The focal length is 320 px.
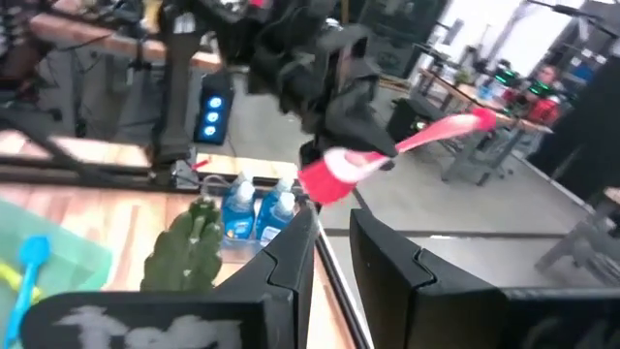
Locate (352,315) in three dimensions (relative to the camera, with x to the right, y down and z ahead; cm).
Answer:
(9.0, 29.6, 64.5)

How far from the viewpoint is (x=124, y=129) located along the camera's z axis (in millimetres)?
1924

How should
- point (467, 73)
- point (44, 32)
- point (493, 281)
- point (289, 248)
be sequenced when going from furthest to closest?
point (467, 73), point (493, 281), point (44, 32), point (289, 248)

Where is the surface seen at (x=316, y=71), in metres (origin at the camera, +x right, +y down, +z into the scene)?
(0.007, -0.088, 0.278)

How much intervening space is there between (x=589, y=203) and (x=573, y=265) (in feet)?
6.18

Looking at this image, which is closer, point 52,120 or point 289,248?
point 289,248

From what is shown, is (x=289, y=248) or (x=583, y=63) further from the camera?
(x=583, y=63)

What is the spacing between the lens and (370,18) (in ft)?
16.58

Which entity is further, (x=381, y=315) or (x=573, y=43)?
(x=573, y=43)

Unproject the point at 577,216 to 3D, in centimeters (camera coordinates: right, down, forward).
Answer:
(338.5, 56.9, 391.2)

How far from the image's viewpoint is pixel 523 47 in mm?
3719

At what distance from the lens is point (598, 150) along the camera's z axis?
13.231ft

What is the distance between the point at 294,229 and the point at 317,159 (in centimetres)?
25.9

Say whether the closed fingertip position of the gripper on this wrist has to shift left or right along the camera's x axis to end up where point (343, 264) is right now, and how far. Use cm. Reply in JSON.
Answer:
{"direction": "right", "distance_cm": 20.7}

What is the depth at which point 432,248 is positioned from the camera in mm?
2388

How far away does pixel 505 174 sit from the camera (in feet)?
13.46

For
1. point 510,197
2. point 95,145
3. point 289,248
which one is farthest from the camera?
point 510,197

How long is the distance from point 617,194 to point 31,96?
3.75 m

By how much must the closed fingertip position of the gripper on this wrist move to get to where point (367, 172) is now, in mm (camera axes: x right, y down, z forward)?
(49, -18, 209)

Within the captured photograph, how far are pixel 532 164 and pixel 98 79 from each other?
18.553 ft

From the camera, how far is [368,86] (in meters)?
0.32

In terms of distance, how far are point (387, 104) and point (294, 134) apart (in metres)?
2.18

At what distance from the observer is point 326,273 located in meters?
0.73

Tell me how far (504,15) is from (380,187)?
2.84m

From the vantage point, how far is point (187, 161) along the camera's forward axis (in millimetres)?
802

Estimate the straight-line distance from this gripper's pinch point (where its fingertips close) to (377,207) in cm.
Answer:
256.1

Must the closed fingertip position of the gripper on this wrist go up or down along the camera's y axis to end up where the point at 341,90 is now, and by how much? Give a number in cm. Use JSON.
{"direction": "up", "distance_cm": 9.6}
